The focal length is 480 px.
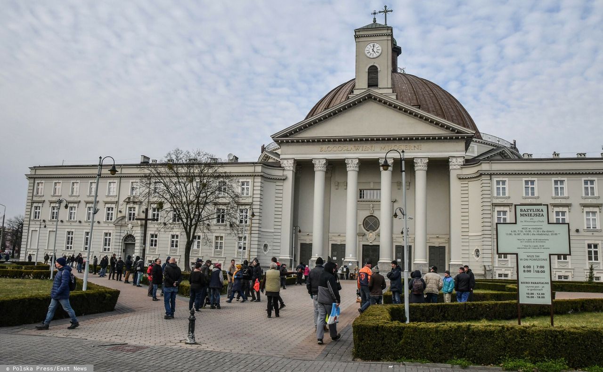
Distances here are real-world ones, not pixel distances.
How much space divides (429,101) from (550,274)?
52.6 metres

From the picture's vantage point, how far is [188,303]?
901 inches

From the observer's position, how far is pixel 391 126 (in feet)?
168

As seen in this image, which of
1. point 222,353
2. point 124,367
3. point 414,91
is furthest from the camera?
point 414,91

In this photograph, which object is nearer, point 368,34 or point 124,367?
point 124,367

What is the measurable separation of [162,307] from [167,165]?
3042 cm

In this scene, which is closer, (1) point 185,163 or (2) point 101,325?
(2) point 101,325

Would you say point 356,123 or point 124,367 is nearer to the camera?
point 124,367

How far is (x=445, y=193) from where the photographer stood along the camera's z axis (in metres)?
53.5

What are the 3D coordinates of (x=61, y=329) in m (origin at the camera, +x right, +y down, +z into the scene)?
(-7.39, 4.42, 14.91)

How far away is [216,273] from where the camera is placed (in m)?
21.4

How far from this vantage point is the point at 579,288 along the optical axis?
117 ft

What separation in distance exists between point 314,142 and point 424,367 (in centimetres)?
4342

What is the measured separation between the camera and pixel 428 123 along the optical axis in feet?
165

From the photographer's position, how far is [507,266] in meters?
45.2

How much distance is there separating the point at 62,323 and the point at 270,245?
38156mm

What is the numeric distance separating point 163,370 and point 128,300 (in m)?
14.4

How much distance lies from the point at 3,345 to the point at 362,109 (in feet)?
145

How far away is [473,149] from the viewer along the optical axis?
64.4 m

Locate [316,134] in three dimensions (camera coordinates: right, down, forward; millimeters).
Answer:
(1684, -5622, 53250)

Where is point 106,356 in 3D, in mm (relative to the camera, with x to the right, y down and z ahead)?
(-4547, 3977, 11273)

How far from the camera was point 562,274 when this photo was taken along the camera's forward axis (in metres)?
43.9

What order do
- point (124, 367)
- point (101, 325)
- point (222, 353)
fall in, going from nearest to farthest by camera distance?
1. point (124, 367)
2. point (222, 353)
3. point (101, 325)
